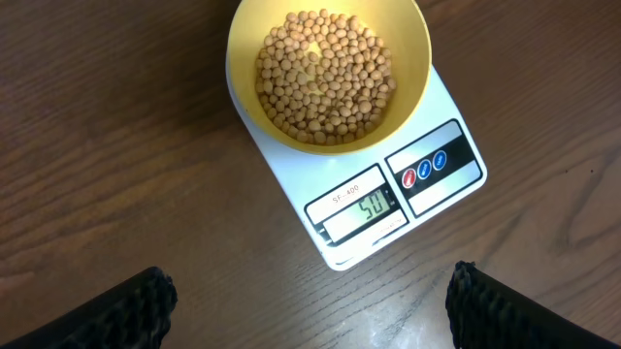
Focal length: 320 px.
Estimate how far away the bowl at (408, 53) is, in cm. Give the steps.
Physical span ≈ 11.8 cm
Opposite edges: (231, 77), (428, 77)
Span in pixels = 428 − 231 = 197 px
Distance = focal length × physical span / span in pixels = 320 × 11.8 / 197 = 19.2 cm
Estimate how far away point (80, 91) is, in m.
0.25
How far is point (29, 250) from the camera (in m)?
0.25
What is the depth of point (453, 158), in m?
0.25
